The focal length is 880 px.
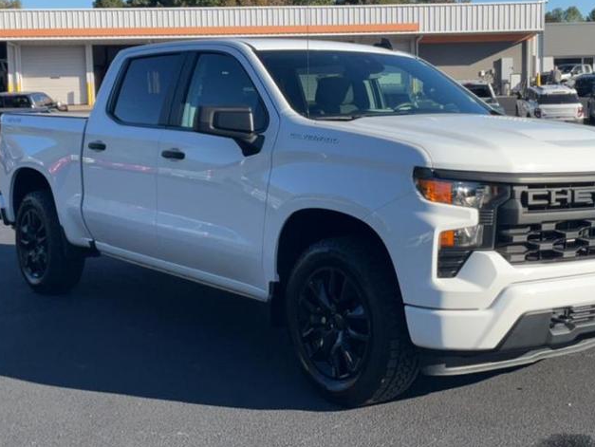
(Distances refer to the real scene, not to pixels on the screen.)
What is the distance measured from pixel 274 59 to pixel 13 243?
578 cm

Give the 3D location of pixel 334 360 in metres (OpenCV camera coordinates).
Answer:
(0.20, 0.74, 4.79)

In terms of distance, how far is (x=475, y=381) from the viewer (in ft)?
17.1

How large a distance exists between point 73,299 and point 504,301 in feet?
14.5

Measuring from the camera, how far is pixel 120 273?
332 inches

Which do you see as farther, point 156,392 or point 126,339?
point 126,339

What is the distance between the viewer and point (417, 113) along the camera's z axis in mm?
5488

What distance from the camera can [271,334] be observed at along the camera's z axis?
630 cm

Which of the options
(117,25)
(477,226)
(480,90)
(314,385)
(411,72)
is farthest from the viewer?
(117,25)

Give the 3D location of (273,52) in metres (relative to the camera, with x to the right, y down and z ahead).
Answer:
(-0.15, -1.09, 5.60)

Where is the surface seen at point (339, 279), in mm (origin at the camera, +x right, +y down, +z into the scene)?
(225, 300, 4726)

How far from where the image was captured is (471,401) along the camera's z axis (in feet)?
16.1

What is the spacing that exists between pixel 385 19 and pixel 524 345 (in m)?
40.7

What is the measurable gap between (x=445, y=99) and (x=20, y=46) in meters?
43.1

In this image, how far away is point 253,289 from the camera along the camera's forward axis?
5272 mm

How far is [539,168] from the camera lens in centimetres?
419

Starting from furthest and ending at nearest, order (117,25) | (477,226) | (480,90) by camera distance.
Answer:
(117,25) > (480,90) > (477,226)

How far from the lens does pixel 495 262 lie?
13.5 feet

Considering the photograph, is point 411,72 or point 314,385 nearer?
point 314,385

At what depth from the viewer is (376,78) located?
18.9ft

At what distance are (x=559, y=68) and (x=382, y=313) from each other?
62.5 metres

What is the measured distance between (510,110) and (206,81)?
3231cm

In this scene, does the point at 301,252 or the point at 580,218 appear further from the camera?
the point at 301,252
